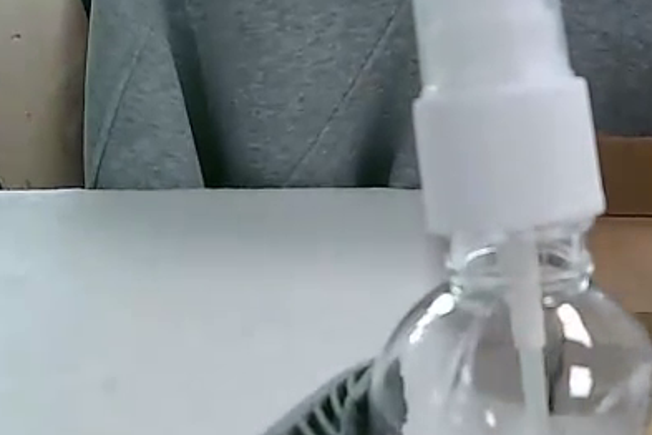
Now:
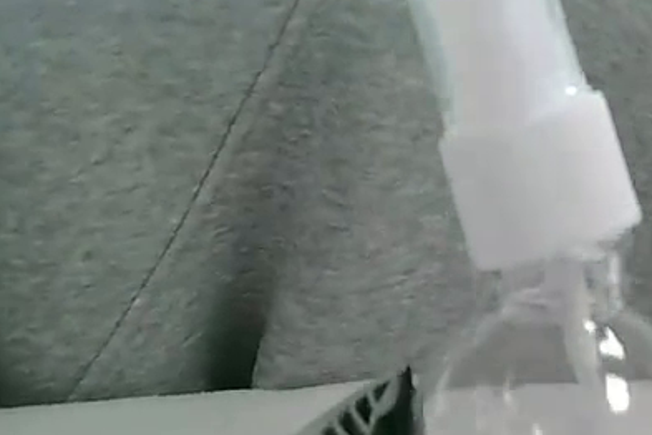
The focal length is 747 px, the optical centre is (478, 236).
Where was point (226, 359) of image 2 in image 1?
[371, 167]
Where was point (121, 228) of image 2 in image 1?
[320, 83]
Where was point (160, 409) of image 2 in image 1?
[349, 191]
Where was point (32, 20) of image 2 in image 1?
out of view
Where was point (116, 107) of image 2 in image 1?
[322, 9]
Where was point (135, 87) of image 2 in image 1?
out of view
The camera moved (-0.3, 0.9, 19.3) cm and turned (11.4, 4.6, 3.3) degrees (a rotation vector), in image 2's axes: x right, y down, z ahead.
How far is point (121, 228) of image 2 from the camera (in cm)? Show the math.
Same point in image 1: (320, 83)
Lens distortion: small
With the camera's turn undone = (320, 83) rotated by (-11.4, -4.6, -3.3) degrees = (255, 243)
Disparity in x = 255 - 121 = 134 px
Pixels from centre = 255 - 478 = -223 px
Depth = (focal length * move right - pixels from centre * move ahead) / disparity = (747 * (-0.3) - (-223) * 19.3) / 134 = (-224.1 - (-4303.9)) / 134 = 4079.8 / 134 = 30.4 cm
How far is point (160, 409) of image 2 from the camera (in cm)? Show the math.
Same point in image 1: (349, 191)
Lens distortion: small
With the camera's turn undone = (349, 191) rotated by (-11.4, -4.6, -3.3) degrees = (287, 350)
Disparity in x = 287 - 160 = 127 px
Pixels from centre = 287 - 478 = -191 px
Depth = (focal length * move right - pixels from centre * move ahead) / disparity = (747 * (-0.3) - (-191) * 19.3) / 127 = (-224.1 - (-3686.3)) / 127 = 3462.2 / 127 = 27.3 cm
